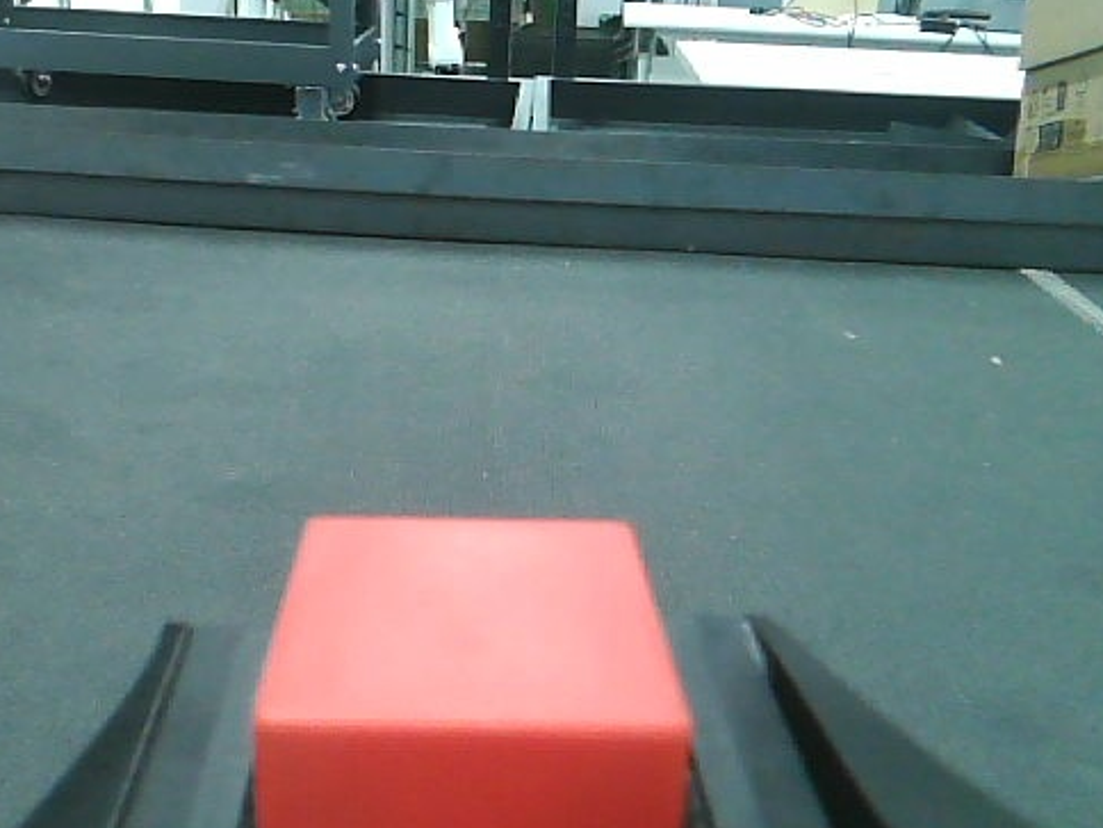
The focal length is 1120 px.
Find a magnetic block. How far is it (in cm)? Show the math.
Position in the image: (477, 728)
Opposite edges: (256, 745), (691, 745)
Size in the image = 691 - 256 = 435 px
True size ≈ 3.3 cm
Depth = focal length * true size / size in the image = 1120 * 3.3 / 435 = 8.5 cm
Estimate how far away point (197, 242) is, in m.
0.953
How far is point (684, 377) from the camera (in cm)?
73.8
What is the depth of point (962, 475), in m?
0.626
